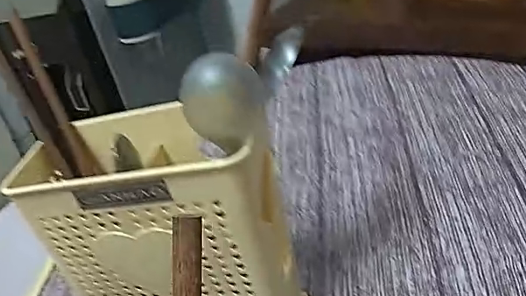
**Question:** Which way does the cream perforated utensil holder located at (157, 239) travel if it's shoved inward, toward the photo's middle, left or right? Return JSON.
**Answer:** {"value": "right"}

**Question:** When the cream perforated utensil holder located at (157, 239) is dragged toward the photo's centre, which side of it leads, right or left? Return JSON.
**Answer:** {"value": "right"}

